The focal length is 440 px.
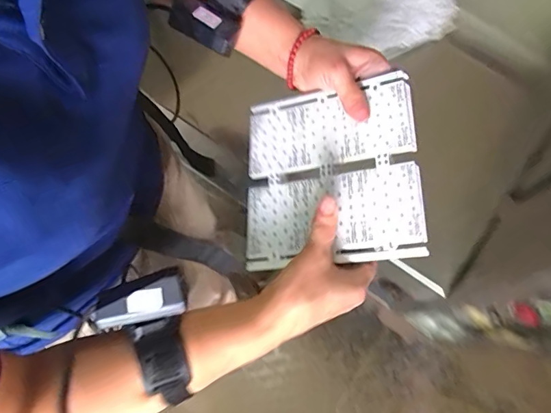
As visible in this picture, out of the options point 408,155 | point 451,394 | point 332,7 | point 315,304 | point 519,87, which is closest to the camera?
point 315,304

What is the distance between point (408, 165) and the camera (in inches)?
15.14

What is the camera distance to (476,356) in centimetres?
118.1

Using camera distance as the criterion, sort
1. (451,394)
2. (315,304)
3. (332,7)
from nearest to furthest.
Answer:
(315,304)
(332,7)
(451,394)

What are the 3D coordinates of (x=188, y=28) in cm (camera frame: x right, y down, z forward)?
(-8.5, -17.3, 42.5)

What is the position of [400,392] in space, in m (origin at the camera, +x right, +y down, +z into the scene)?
(0.335, 0.500, 1.187)

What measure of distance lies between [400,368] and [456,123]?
66.3 cm

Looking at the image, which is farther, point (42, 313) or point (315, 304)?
point (42, 313)

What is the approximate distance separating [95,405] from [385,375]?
1048 millimetres

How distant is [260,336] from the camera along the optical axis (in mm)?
339

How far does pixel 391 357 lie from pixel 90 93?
1.16m

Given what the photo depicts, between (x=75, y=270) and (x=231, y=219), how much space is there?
2.816ft

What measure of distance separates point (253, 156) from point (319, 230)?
5.06 inches

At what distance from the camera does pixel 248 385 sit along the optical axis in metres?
1.21

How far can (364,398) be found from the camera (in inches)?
46.51

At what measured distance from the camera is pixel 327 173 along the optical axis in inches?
16.37

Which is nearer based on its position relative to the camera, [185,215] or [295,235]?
[295,235]

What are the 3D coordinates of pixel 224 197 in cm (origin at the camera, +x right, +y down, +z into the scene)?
(-15.1, -2.8, 130.2)

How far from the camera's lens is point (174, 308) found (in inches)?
13.14

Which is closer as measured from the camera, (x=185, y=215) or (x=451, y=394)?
(x=185, y=215)

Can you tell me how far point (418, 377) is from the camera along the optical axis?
47.07 inches

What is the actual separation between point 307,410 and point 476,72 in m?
0.94

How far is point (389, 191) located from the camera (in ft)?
1.26
